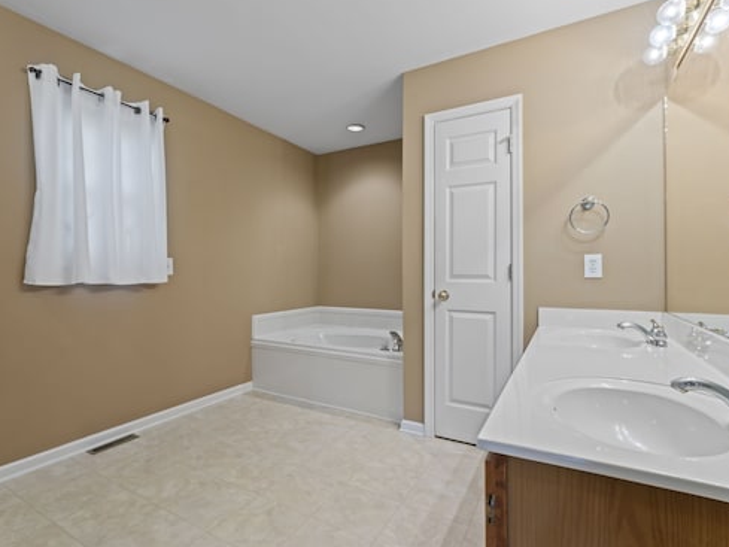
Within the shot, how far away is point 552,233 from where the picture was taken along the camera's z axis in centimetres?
218

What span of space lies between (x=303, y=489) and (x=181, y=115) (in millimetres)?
2729

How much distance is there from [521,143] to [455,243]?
69 cm

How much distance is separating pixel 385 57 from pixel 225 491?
2696mm

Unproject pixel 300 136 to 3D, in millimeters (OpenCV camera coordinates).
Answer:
(-674, -1417, 3821)

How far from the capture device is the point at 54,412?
6.81 ft

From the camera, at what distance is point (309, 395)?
3079mm

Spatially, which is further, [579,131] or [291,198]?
[291,198]

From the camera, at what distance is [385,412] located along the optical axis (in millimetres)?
2774

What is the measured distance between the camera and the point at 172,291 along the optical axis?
275 centimetres

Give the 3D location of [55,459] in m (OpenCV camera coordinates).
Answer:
(-1.78, 1.07, 2.06)

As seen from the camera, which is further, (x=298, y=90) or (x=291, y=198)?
(x=291, y=198)

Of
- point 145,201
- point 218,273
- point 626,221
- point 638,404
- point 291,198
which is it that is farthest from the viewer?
point 291,198

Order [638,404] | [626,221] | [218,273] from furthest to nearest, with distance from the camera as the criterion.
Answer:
[218,273]
[626,221]
[638,404]

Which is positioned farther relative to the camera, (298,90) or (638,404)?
(298,90)

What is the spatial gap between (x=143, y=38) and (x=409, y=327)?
2450 mm

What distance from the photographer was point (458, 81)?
8.04ft

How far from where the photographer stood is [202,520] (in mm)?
1619

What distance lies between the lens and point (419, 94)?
256 centimetres

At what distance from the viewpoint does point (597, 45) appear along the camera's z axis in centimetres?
210

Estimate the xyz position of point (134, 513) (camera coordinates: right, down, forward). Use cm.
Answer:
(-105, 109, 165)

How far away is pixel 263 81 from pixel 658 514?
9.87 feet

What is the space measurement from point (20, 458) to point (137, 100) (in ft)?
7.53
